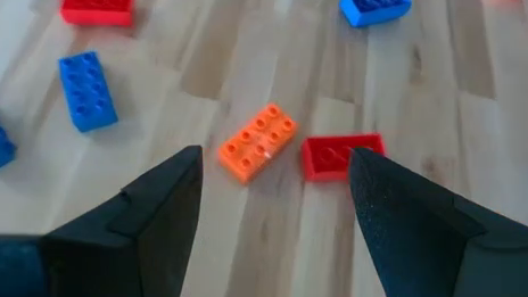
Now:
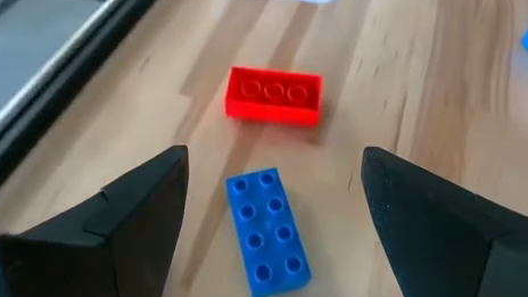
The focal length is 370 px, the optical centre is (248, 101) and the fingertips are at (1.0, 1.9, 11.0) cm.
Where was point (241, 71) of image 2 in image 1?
out of view
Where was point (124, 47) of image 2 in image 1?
out of view
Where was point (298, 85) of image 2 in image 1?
out of view
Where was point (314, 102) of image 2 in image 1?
[127, 7]
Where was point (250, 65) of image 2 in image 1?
out of view
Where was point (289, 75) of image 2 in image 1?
out of view
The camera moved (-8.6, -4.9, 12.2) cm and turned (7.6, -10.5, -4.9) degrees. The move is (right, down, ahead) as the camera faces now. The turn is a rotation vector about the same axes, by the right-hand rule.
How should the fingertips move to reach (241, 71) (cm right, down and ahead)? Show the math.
Match in image 1: out of view, so can't triangulate
Estimated depth ≈ 26.0 cm
Right of the camera = (x − centre x) × depth / focal length = (241 − 248) × 26.0 / 370 = -0.5 cm
Down from the camera = (y − centre y) × depth / focal length = (71 − 101) × 26.0 / 370 = -2.1 cm
From the fingertips = (right, down, depth) − fingertips = (-0.5, -2.1, 26.0) − (1.0, 1.9, 11.0) = (-1.5, -4.0, 15.0) cm
Between the fingers? no
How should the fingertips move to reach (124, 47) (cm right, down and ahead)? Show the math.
Match in image 1: out of view, so can't triangulate
Estimated depth ≈ 30.6 cm
Right of the camera = (x − centre x) × depth / focal length = (124 − 248) × 30.6 / 370 = -10.3 cm
Down from the camera = (y − centre y) × depth / focal length = (47 − 101) × 30.6 / 370 = -4.5 cm
From the fingertips = (right, down, depth) − fingertips = (-10.3, -4.5, 30.6) − (1.0, 1.9, 11.0) = (-11.3, -6.4, 19.6) cm
Between the fingers? no
